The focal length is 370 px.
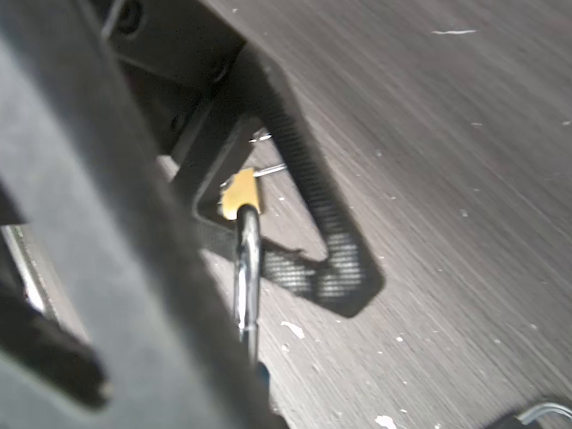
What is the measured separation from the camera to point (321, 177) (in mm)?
114

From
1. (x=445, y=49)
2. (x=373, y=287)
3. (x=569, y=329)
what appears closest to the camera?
(x=373, y=287)

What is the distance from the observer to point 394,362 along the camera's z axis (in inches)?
10.07

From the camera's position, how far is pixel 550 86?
0.268m

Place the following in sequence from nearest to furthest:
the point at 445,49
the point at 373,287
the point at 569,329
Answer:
the point at 373,287 < the point at 569,329 < the point at 445,49

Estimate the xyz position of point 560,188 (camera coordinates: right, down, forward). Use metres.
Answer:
(0.150, -0.013, 0.259)

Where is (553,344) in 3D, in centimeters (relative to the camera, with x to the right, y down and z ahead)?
(14.2, 6.8, 24.8)

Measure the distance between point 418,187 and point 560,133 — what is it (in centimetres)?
7.7

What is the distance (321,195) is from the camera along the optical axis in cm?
11.4

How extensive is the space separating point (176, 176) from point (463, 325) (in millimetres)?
204

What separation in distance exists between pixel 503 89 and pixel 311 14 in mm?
136

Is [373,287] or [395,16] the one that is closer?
[373,287]

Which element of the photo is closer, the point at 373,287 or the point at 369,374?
the point at 373,287

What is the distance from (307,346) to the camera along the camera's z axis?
26.4 cm

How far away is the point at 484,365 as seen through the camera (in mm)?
250

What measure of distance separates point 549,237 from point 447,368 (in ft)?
0.299

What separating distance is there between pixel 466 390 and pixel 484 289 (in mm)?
57

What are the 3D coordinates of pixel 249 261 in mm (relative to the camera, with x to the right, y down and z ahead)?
(-10, 11, 90)

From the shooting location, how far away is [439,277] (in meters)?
0.260

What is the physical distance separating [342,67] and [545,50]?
114 mm

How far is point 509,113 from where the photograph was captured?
26.9 centimetres

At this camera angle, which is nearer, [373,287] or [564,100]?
[373,287]

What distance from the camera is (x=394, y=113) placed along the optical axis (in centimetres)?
27.9
